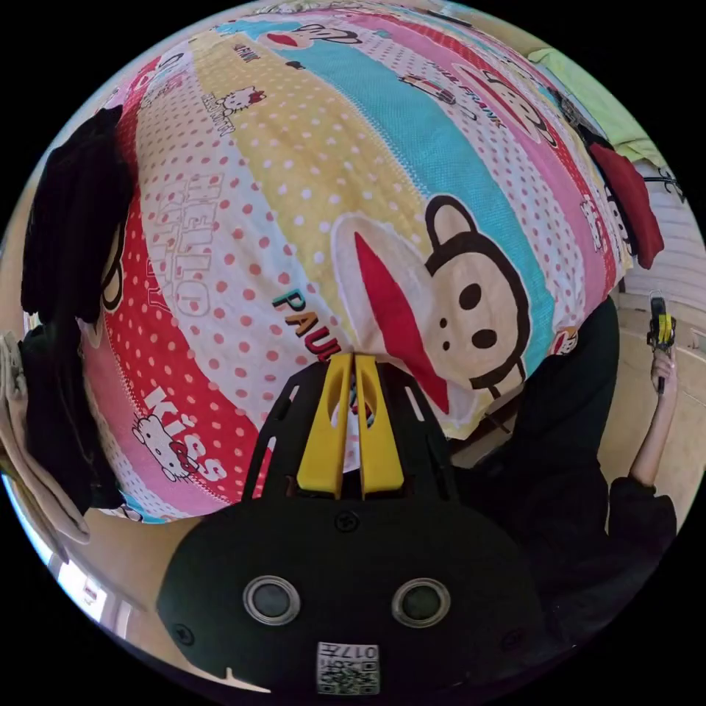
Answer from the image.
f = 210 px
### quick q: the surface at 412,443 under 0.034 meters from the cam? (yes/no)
No.

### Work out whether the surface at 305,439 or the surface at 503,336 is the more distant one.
surface at 503,336

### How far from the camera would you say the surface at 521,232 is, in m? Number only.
0.144

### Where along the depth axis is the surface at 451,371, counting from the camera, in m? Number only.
0.158

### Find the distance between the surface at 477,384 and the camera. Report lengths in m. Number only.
0.165

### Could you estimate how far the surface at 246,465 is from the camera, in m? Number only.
0.160

